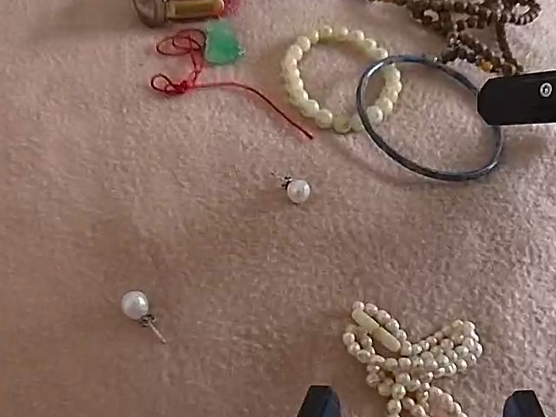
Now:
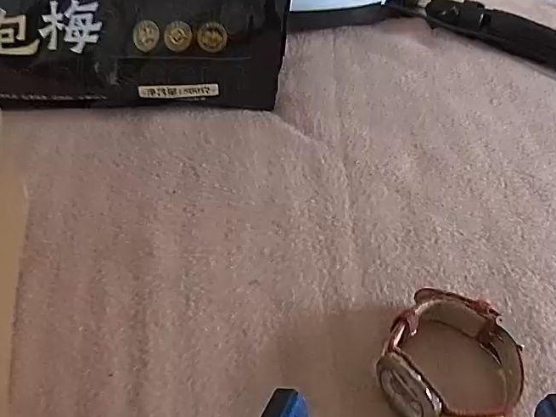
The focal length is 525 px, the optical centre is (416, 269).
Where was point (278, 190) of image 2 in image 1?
out of view
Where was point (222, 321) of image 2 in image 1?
[32, 2]
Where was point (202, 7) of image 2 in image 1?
out of view
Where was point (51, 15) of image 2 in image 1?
out of view
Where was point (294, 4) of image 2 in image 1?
out of view
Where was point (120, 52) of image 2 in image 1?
out of view
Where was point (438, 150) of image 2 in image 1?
out of view
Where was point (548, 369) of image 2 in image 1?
out of view
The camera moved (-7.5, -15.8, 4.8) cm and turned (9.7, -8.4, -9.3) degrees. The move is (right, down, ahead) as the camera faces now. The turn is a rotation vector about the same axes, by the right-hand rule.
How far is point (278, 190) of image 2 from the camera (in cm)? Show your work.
Match in image 1: out of view, so can't triangulate
Depth ≈ 25.2 cm
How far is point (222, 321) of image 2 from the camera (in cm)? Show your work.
Match in image 1: (32, 2)
Lens distortion: too large to triangulate
Depth ≈ 20.3 cm
